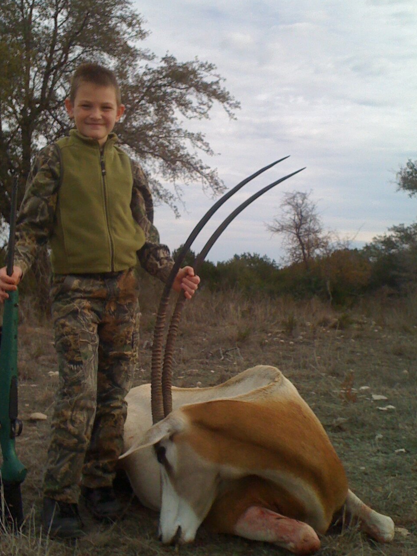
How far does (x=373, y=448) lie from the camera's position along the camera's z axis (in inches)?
145

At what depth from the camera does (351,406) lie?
458 cm

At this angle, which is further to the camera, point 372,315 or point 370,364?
point 372,315

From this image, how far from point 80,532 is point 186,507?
46 cm

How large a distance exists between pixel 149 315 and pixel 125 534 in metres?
6.98

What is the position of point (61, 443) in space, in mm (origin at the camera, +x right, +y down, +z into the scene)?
(-564, 638, 2432)

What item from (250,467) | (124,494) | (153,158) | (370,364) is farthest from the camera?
(153,158)

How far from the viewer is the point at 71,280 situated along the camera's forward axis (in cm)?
257

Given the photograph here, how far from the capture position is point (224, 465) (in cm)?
224

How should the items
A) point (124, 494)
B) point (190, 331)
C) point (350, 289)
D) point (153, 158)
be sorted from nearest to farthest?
point (124, 494)
point (190, 331)
point (153, 158)
point (350, 289)

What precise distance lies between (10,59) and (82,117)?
6.38 meters

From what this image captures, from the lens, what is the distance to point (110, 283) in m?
2.65

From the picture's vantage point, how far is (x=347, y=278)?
40.6 ft

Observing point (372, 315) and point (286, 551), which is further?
point (372, 315)

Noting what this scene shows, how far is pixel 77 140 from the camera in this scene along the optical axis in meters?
2.70

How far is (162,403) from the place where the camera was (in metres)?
2.56

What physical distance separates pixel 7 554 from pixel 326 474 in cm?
115

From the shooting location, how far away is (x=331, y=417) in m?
4.35

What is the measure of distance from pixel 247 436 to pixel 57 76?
8495mm

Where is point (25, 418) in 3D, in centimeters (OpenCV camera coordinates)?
(-120, 92, 413)

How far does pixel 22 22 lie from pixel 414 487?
28.1 feet

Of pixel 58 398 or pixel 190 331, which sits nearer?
pixel 58 398

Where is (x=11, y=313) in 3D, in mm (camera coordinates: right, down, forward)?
(-729, 131, 2354)
